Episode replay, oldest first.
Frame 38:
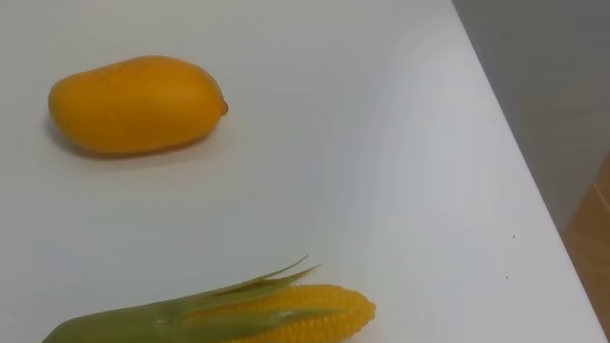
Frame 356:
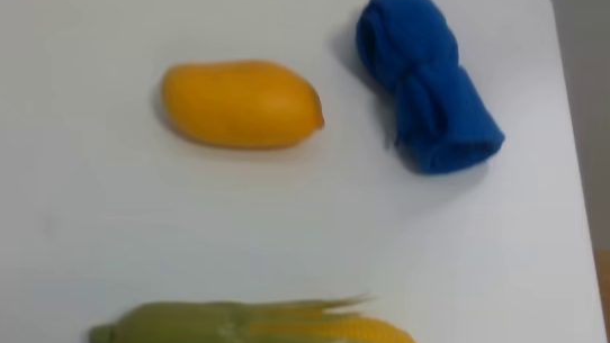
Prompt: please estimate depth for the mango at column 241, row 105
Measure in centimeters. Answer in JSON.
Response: {"answer_cm": 47.4}

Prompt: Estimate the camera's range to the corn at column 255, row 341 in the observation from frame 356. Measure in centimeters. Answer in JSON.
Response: {"answer_cm": 40.8}

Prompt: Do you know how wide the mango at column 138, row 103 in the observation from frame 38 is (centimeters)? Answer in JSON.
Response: {"answer_cm": 6.3}

